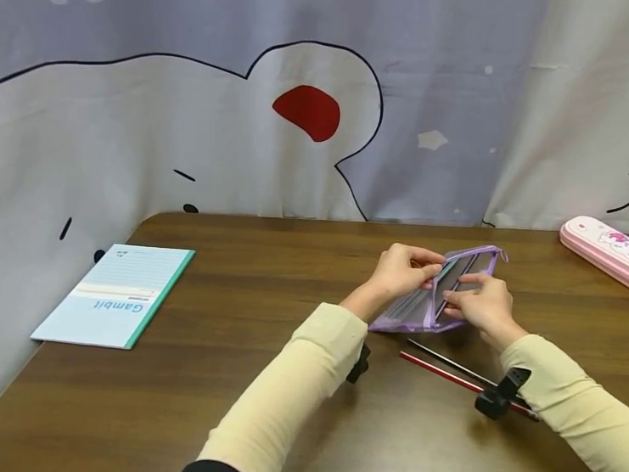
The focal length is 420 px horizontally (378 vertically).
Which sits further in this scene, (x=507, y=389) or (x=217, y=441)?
(x=507, y=389)

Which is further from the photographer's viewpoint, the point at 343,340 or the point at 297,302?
the point at 297,302

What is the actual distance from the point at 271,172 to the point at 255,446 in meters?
0.53

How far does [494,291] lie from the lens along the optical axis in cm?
47.6

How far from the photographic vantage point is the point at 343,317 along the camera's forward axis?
1.354 feet

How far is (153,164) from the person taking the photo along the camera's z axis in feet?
2.55

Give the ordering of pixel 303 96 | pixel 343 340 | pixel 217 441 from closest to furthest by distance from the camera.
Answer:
pixel 217 441 < pixel 343 340 < pixel 303 96

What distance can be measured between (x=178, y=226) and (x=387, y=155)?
42.0 centimetres

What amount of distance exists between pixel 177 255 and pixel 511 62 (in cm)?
60.8

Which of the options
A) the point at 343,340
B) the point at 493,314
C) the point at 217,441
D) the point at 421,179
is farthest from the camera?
the point at 421,179

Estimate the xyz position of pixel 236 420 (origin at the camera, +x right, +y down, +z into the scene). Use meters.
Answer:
(-0.062, 0.163, 0.337)

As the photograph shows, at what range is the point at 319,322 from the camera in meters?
0.41

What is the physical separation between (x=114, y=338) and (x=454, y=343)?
1.536ft

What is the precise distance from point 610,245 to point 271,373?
0.58 meters

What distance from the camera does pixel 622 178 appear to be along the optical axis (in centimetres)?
63.6

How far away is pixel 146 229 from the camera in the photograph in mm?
825

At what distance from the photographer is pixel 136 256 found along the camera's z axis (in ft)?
2.44

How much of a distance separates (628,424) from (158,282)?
0.64m

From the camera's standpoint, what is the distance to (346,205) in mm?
772

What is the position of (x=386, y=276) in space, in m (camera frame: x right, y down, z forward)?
(0.082, 0.051, 0.464)

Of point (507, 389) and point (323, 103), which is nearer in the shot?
point (507, 389)

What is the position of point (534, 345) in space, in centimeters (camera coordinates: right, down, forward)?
(22.3, 12.2, 39.3)

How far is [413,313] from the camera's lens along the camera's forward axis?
57.2 cm
